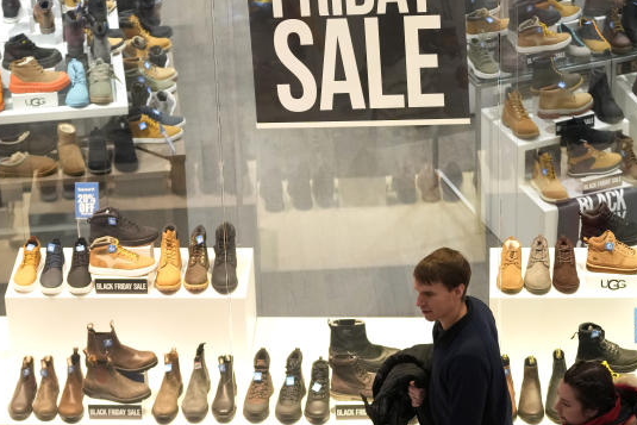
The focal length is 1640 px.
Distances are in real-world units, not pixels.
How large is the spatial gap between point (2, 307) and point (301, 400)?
125 cm

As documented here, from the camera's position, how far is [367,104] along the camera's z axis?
513 centimetres

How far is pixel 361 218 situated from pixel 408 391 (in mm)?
1754

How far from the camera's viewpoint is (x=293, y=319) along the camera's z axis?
5.74 m

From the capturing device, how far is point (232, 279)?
543cm

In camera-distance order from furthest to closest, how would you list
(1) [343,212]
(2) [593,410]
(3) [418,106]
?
(1) [343,212]
(3) [418,106]
(2) [593,410]

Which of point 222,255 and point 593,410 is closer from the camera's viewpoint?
point 593,410

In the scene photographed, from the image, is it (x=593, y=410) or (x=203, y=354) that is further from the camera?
(x=203, y=354)

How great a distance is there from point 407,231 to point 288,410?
1.08 m

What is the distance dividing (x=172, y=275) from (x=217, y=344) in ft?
0.91

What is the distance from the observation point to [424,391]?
4.34 meters

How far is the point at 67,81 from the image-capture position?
5.44 meters

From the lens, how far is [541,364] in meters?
5.38

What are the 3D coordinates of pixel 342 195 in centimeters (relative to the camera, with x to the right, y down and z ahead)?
(9, -6, 596)

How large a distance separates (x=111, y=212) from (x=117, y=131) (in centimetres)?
28

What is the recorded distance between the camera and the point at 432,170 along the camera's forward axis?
5807mm

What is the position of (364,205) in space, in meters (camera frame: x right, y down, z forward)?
(0.17, -0.03, 6.01)

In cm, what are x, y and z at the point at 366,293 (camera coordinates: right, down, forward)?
(17, 30, 603)

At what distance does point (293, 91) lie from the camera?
5.11 metres

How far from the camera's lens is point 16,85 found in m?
5.45

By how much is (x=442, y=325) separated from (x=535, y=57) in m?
1.96

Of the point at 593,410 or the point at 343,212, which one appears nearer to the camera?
the point at 593,410

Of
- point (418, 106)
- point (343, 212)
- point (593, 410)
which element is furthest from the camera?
point (343, 212)
